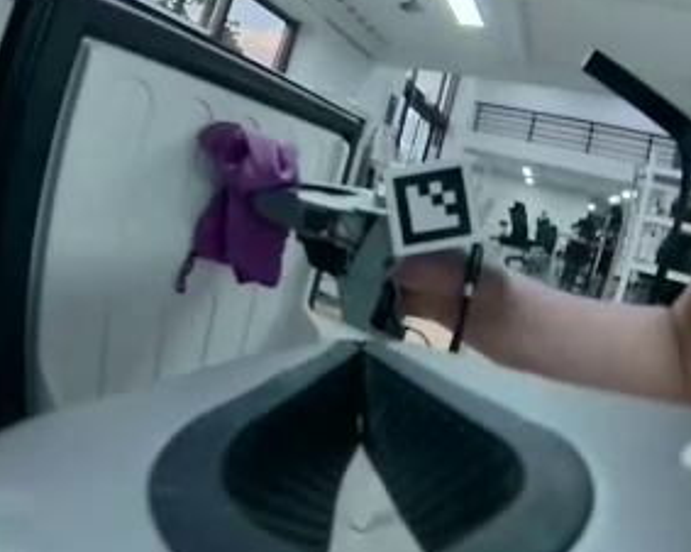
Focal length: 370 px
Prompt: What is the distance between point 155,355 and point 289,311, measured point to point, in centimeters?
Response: 17.8 centimeters

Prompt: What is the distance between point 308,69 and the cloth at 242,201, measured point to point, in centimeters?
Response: 343.2 centimeters

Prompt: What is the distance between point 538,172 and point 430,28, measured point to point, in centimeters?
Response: 192.5 centimeters

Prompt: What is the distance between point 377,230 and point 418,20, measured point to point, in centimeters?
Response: 360.2 centimeters

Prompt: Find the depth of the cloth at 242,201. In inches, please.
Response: 11.9 inches

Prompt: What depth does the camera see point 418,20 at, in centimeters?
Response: 289.5 centimeters

